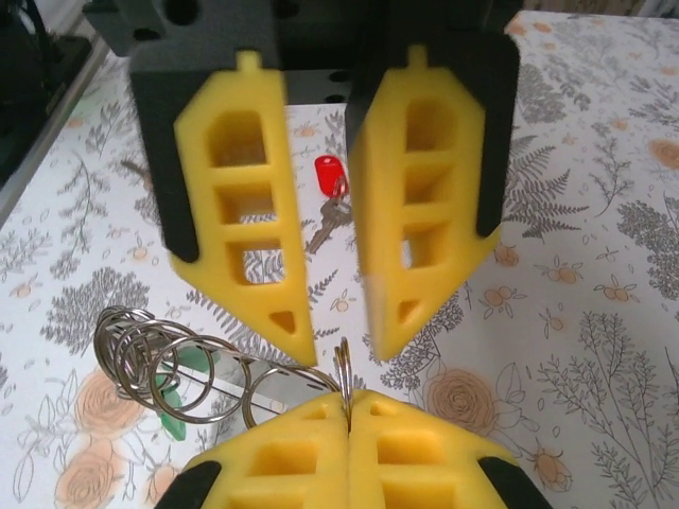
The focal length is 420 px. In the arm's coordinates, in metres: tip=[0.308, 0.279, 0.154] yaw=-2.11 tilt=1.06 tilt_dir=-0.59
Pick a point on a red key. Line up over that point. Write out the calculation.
Red key: pixel (329, 167)
Where the gripper would land: (321, 488)
Gap right in the picture ≈ 0.002 m
Gap up in the picture ≈ 0.232 m
Picture right, in the arm's axes = (cos(yaw), sin(yaw)) = (cos(-2.11), sin(-2.11)) = (-0.513, -0.858)
Picture up, in the arm's axes = (-sin(yaw), cos(yaw)) = (0.858, -0.513)
Move = gap right × picture right + gap up × picture up = 0.002 × (-0.513, -0.858) + 0.232 × (0.858, -0.513) = (0.198, -0.121) m
New position = tip + move = (0.308, 0.279) + (0.198, -0.121) = (0.506, 0.158) m
Distance to move = √(0.198² + (-0.121)²) = 0.232 m
Already lined up (within 0.02 m)? 0.232 ≥ 0.02, so no
